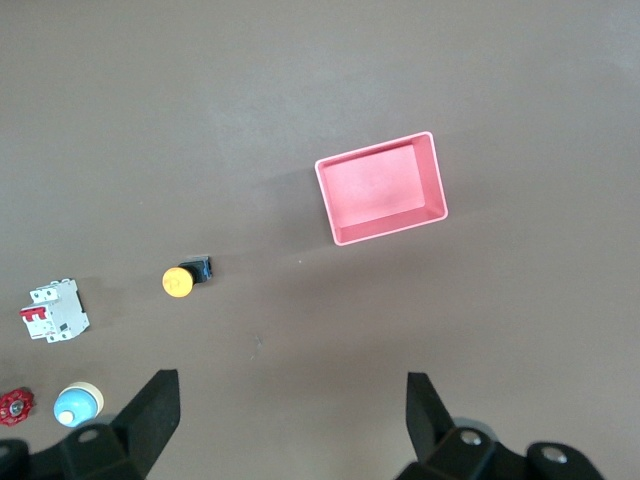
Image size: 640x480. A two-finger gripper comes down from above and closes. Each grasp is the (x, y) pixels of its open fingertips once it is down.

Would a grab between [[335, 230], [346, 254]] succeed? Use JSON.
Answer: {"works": false, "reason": "finger_hits_object"}

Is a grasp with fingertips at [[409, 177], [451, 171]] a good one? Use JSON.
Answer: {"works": true}

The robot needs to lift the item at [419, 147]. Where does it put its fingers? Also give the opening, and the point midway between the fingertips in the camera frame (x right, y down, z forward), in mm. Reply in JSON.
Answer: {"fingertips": [[385, 213], [393, 238]], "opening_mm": 36, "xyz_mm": [90, -21, 517]}

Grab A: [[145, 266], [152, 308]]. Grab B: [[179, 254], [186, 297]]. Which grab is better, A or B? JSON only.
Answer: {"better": "B", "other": "misses"}

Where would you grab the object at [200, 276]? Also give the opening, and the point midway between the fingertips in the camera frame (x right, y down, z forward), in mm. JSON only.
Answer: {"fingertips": [[170, 258], [201, 292]], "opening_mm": 58, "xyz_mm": [-176, 44, 499]}

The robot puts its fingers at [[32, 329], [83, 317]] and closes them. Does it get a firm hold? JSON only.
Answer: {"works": true}

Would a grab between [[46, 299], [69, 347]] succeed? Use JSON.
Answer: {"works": false, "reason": "slips"}

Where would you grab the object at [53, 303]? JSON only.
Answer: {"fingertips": [[39, 284], [68, 341]]}

